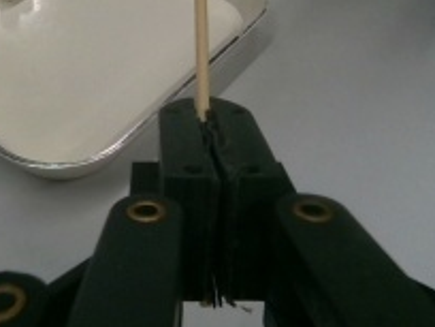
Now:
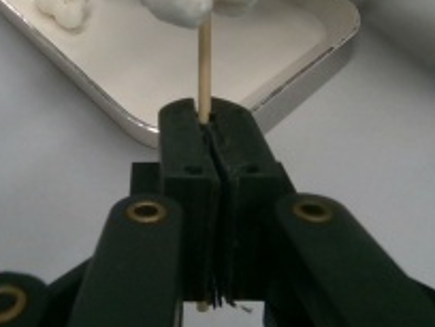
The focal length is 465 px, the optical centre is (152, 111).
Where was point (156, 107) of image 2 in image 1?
[52, 134]
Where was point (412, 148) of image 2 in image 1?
[333, 132]
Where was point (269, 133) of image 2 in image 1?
hidden
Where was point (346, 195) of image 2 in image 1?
hidden
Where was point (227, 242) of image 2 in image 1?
on the gripper
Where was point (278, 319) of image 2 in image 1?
on the gripper
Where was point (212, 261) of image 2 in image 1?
on the gripper
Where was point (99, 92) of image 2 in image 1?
out of view
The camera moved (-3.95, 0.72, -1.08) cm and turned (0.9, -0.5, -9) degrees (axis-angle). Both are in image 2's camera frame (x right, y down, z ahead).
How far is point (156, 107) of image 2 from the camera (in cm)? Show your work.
Match in image 1: (52, 134)
Lens distortion: small
With the camera's turn undone = (52, 134) rotated by (-0.9, 0.5, 9) degrees = (53, 126)
Parallax in x = 53 - 156 = -103 px
Pixels from centre = 53 - 152 = -99 px
Depth = (focal length * move right - pixels from centre * move ahead) / parallax = (465 * (-3.95) - (-99) * (-1.08)) / (-103) = (-1836.75 - 106.92) / (-103) = -1943.67 / (-103) = 18.9 cm
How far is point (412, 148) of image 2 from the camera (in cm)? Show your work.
Match in image 1: (333, 132)
Lens distortion: small
With the camera's turn undone = (333, 132) rotated by (-0.9, 0.5, 9) degrees = (332, 168)
Parallax in x = 332 - 412 = -80 px
Pixels from centre = 332 - 152 = 180 px
Depth = (focal length * move right - pixels from centre * move ahead) / parallax = (465 * (-3.95) - 180 * (-1.08)) / (-80) = (-1836.75 - (-194.4)) / (-80) = -1642.35 / (-80) = 20.5 cm
